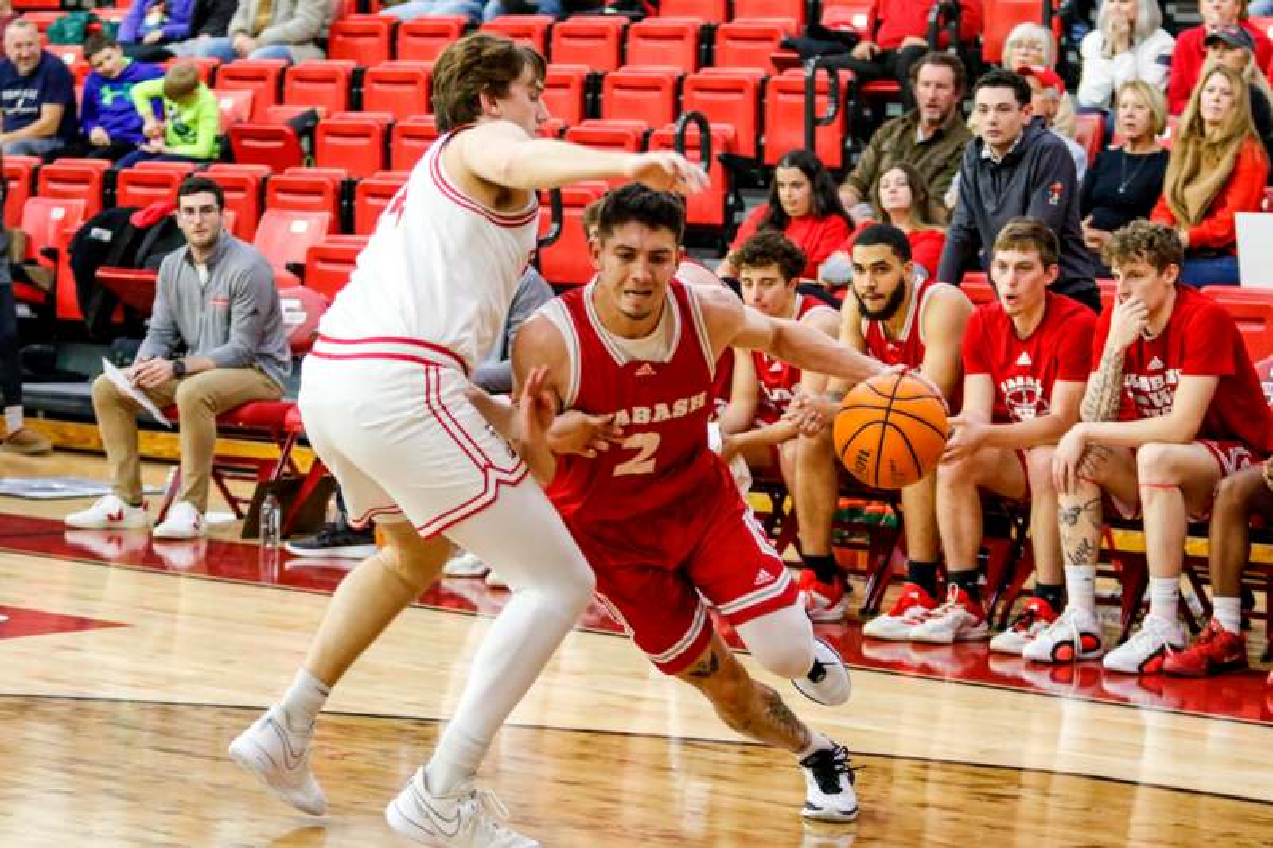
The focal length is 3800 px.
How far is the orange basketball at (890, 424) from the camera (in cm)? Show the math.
Opposite edges: (831, 431), (949, 431)
Actual size ≈ 26.9 cm
Size in pixels = 949 - 831 = 118 px
Depth = focal length * actual size / size in pixels = 3800 * 26.9 / 118 = 866.3 cm
